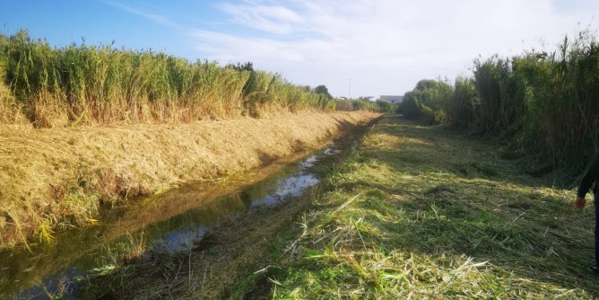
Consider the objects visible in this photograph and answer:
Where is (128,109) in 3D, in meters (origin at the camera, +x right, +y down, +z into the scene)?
(-4.44, -1.06, 8.35)

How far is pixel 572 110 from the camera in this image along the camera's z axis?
664 centimetres

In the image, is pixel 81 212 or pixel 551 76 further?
pixel 551 76

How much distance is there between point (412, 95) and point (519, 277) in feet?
111

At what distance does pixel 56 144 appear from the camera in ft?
18.1

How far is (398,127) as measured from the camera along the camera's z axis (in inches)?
793

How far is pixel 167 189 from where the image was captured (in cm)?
702

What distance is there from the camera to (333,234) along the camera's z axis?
10.8 feet

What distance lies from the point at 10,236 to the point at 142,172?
270 centimetres

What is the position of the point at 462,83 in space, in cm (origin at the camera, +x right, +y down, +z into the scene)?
(913, -375, 1800)

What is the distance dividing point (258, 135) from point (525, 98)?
8.63 metres

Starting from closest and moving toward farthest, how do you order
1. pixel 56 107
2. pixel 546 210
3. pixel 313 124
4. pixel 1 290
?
pixel 1 290 < pixel 546 210 < pixel 56 107 < pixel 313 124

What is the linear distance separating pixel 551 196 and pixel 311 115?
18248mm

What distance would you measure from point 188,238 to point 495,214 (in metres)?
4.22

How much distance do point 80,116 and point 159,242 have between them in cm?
419

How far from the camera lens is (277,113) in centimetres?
1747

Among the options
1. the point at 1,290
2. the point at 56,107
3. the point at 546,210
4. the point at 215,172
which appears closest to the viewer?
the point at 1,290

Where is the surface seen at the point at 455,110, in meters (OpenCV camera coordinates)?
(8.67, -2.17, 17.89)

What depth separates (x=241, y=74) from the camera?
14.2 metres

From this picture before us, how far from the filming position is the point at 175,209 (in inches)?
238

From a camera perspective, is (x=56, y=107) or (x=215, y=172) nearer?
(x=56, y=107)

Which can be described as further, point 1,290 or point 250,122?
point 250,122

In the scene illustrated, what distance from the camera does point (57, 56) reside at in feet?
22.0
